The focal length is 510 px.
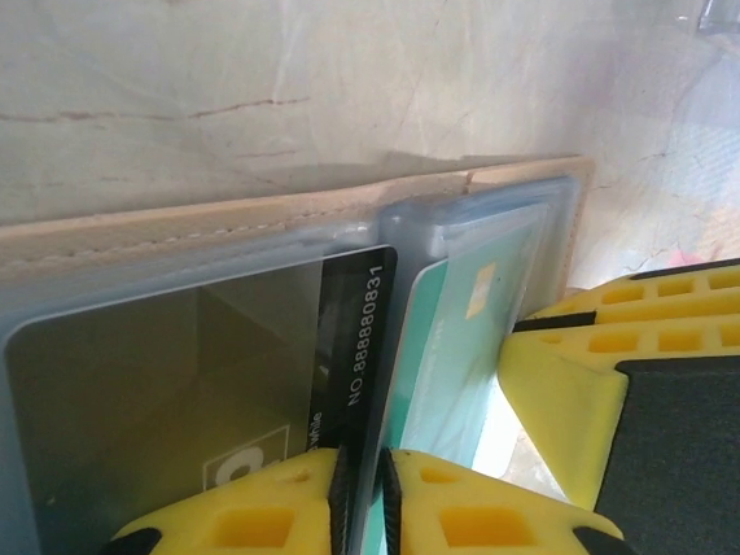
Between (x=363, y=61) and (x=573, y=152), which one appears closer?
(x=363, y=61)

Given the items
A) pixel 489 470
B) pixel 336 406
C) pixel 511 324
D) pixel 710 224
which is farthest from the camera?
pixel 710 224

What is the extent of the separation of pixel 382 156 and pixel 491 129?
0.030 meters

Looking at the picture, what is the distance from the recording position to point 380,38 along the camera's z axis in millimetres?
73

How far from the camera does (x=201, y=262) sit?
0.061 m

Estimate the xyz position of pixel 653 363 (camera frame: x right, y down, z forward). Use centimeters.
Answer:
(5.3, 1.6, 9.4)

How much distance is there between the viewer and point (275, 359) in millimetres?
71

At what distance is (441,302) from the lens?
8.9cm

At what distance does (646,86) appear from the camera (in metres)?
0.148

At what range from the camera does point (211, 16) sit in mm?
55

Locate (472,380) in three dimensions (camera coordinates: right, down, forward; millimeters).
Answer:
(24, 24, 118)

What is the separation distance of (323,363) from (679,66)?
0.510 ft

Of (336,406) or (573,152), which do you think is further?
(573,152)

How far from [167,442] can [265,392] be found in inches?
0.57

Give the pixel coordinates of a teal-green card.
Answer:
(452, 346)

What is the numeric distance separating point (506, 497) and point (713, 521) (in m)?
0.053

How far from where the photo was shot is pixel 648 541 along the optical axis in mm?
101

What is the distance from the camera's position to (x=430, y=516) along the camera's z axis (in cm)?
6.5

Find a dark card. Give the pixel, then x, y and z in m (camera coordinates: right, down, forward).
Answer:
(175, 385), at (-0.024, 0.013, 0.061)
